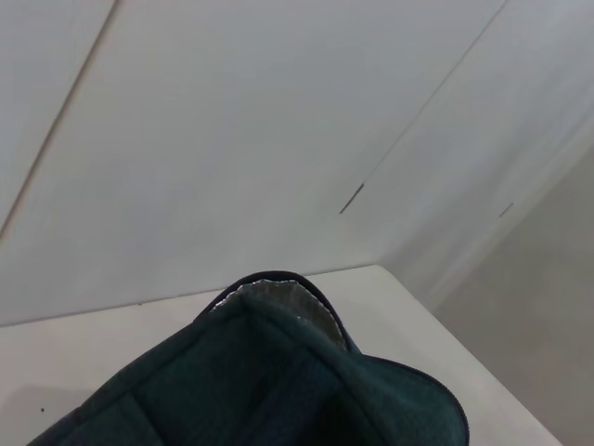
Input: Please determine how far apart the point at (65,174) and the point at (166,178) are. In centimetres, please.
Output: About 7 centimetres
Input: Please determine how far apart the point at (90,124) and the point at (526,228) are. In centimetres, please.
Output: About 142 centimetres
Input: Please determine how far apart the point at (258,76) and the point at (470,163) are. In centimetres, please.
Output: About 52 centimetres
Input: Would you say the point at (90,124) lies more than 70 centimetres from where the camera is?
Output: No
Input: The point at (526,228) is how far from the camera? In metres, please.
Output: About 1.52 metres
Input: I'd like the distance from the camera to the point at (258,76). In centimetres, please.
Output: About 37 centimetres
